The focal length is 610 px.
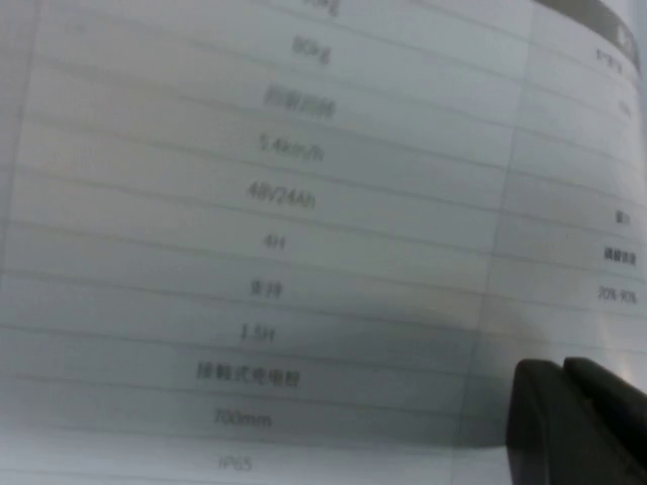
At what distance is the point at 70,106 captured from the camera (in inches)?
4.20

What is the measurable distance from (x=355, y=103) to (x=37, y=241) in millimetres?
63

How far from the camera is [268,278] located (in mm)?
111

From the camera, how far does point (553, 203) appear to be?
13.1 cm

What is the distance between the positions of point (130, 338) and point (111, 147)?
0.03 m

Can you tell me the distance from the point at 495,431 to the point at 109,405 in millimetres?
74

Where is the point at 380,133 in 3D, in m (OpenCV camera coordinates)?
(0.012, -0.023, 0.121)

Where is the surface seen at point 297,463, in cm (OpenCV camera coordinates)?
(-0.4, 3.8, 11.1)

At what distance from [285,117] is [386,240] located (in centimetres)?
3.1

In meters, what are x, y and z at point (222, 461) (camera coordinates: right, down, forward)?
(-0.017, 0.037, 0.108)

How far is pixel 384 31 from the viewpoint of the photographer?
0.12 metres

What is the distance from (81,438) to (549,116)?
0.369ft

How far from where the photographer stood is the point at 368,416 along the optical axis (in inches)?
4.56

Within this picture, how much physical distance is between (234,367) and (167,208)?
31 millimetres

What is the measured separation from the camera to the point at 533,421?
0.10 m

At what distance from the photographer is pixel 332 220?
11.6 cm

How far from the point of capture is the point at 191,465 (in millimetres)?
107

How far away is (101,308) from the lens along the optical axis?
10.5cm
